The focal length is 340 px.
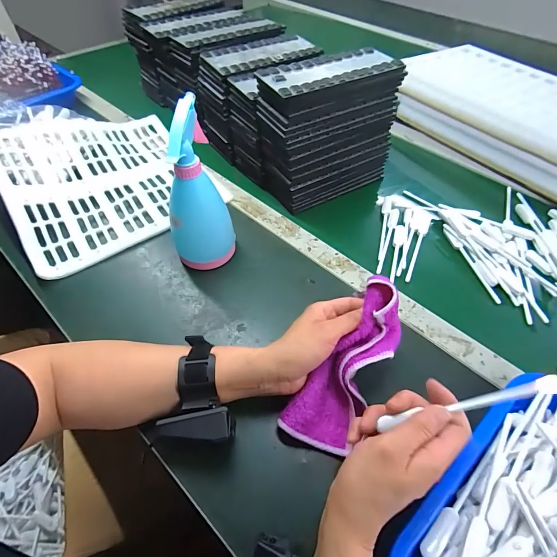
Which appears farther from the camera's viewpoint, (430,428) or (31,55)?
(31,55)

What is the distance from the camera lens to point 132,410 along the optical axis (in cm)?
33.2

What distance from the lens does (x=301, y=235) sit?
525mm

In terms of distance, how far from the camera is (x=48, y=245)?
49.1cm

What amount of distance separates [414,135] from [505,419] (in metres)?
0.579

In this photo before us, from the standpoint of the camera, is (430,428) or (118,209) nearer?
(430,428)

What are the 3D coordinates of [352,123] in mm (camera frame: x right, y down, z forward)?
(109, -228, 496)

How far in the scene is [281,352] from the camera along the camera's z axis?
33.4 cm

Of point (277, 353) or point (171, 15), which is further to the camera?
point (171, 15)

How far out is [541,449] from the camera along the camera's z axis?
30.3 centimetres

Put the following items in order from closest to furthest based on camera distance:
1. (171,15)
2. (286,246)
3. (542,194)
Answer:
(286,246), (542,194), (171,15)

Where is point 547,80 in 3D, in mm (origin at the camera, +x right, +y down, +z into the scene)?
(549, -403, 678)

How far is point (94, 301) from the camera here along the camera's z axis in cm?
44.8

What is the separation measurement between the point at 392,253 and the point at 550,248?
23.6 cm

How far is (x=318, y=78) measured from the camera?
0.439 m

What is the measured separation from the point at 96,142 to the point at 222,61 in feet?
0.884

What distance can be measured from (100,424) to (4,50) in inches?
33.85

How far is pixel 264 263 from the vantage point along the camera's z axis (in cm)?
49.1

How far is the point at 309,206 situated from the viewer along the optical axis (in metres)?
0.569

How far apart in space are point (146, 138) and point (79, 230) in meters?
0.250

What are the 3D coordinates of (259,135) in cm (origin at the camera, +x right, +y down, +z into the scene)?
(-2.8, -21.9, 51.7)

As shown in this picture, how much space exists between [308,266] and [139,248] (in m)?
0.250

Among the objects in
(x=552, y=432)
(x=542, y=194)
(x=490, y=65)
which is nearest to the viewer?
(x=552, y=432)
